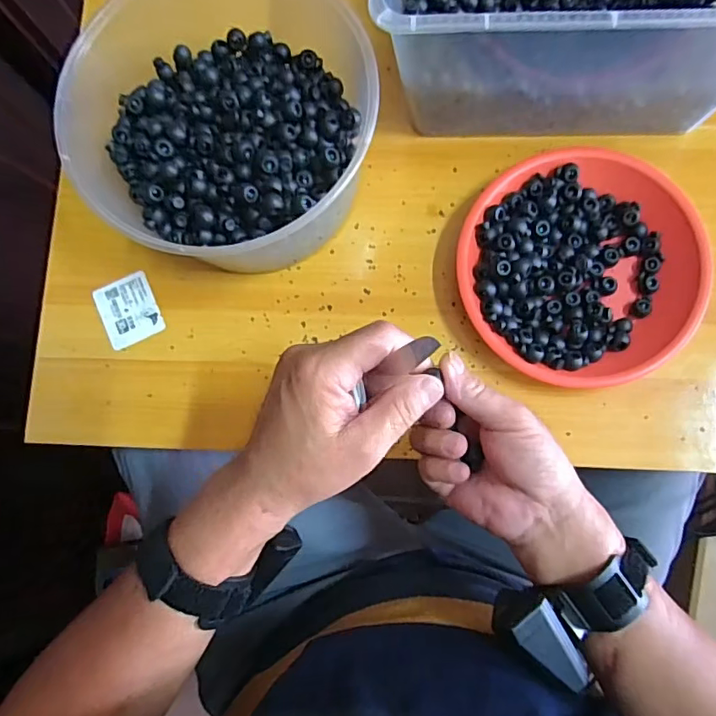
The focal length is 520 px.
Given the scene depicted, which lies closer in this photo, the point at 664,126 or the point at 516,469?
the point at 516,469

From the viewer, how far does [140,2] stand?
42.2 cm

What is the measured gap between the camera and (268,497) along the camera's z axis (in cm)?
28.9

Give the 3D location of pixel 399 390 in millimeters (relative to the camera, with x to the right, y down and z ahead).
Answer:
(25, 19, 299)

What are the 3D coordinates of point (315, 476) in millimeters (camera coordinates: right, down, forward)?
(-23, 66, 285)

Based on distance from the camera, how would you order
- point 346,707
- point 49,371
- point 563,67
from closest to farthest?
point 346,707 < point 563,67 < point 49,371

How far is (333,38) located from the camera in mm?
471

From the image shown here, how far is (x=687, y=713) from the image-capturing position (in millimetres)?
279

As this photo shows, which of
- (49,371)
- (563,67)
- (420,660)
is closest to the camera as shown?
(420,660)

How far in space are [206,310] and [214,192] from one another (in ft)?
0.33

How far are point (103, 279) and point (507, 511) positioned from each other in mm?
395

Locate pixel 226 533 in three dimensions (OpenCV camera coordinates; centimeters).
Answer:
(-7.3, 9.9, 28.9)

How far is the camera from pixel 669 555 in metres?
0.44

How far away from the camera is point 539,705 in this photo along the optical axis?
284 millimetres

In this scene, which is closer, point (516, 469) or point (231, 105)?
point (516, 469)

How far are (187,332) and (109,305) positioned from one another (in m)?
0.07

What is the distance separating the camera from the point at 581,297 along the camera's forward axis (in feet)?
1.37

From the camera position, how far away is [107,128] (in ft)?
1.43

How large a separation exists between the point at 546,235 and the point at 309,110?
21.6 centimetres

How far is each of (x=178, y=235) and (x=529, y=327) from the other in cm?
28.8

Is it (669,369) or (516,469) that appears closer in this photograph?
(516,469)

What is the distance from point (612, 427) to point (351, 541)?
0.845 ft

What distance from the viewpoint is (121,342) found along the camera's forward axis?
1.541 feet
